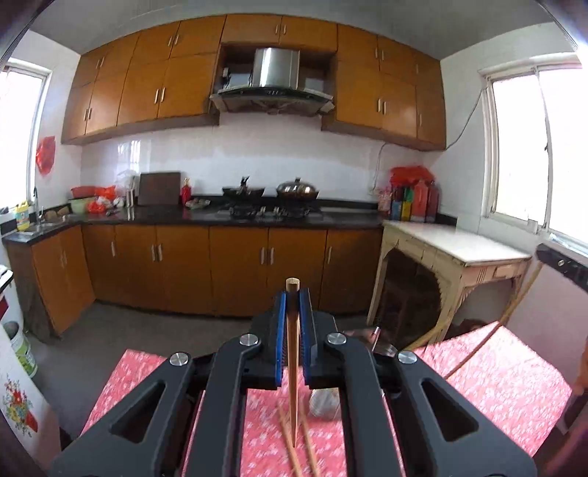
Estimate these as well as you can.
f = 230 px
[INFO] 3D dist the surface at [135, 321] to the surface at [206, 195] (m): 1.18
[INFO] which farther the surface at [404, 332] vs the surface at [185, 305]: surface at [185, 305]
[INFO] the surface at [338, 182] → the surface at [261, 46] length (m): 1.35
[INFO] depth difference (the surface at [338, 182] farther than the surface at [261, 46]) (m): 0.68
